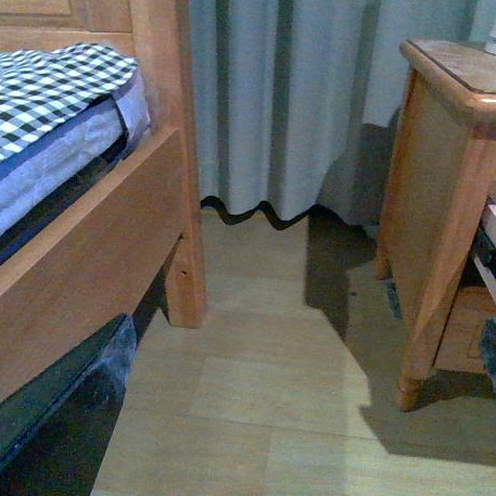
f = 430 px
**Question:** Report fingertip-to-checked cover at (8, 96) range. Answer in millimeters. Digits only.
**Answer:** 375

